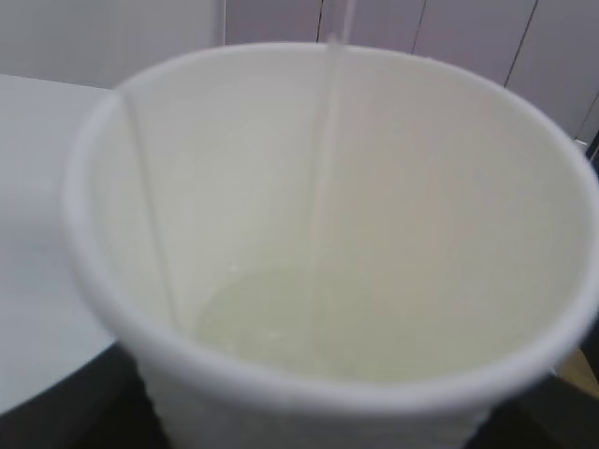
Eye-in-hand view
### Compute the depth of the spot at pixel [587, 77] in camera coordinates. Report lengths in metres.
1.35

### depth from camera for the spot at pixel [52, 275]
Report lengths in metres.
0.28

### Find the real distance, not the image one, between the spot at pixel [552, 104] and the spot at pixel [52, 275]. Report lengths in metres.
1.53

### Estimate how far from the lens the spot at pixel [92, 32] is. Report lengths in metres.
0.71

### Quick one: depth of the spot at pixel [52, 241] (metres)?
0.30

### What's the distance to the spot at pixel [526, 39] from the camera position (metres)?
1.38

